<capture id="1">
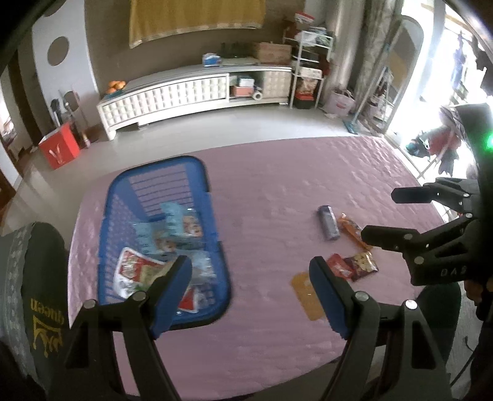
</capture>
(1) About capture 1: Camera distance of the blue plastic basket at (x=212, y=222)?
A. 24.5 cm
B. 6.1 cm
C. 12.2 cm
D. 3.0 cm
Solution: A. 24.5 cm
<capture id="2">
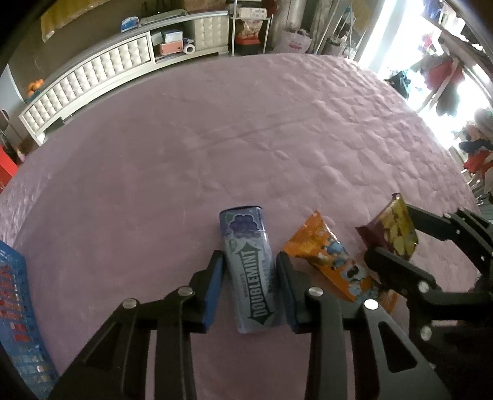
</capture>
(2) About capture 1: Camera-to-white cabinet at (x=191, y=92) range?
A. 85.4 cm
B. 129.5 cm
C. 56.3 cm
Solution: B. 129.5 cm
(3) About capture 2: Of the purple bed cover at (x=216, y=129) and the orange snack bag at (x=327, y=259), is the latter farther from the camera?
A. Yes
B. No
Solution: B. No
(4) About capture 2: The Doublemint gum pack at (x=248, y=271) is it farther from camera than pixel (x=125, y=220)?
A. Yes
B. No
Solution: B. No
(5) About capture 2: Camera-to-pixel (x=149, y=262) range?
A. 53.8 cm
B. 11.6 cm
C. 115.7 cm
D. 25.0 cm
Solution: B. 11.6 cm
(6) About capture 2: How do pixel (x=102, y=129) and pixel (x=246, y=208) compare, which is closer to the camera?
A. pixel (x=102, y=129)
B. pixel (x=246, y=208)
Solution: B. pixel (x=246, y=208)
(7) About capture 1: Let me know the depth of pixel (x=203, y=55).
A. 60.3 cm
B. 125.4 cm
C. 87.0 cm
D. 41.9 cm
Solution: B. 125.4 cm
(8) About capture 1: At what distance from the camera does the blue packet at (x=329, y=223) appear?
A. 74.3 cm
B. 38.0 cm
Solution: B. 38.0 cm
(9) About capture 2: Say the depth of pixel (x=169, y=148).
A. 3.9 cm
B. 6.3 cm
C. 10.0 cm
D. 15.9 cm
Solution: D. 15.9 cm
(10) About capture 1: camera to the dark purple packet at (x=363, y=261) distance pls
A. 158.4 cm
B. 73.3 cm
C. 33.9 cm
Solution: C. 33.9 cm
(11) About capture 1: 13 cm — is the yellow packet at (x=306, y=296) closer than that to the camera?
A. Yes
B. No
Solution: B. No
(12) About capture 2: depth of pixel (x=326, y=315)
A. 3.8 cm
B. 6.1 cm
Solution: B. 6.1 cm
